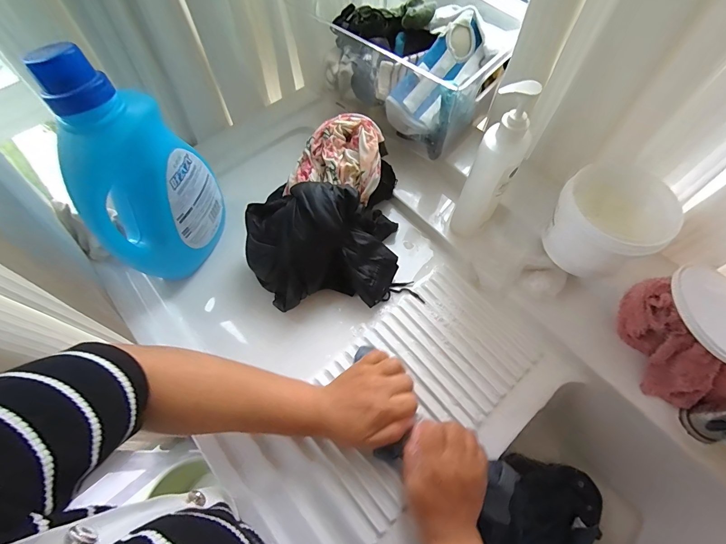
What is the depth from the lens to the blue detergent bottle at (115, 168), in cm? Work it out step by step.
Edges: (28, 52), (203, 263)
Physical size parallel to the image plane ≈ 34.6 cm
Size in the image = sqrt((203 - 28)^2 + (263 - 52)^2) = 274 px
Focal length ≈ 360 px
Distance from the camera = focal length * physical size / size in the image = 360 * 34.6 / 274 = 45.5 cm
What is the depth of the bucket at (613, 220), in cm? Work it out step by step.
Edges: (546, 228), (681, 228)
Physical size parallel to the image plane ≈ 18.4 cm
Size in the image = 681 - 546 = 135 px
Distance from the camera = focal length * physical size / size in the image = 360 * 18.4 / 135 = 49.1 cm
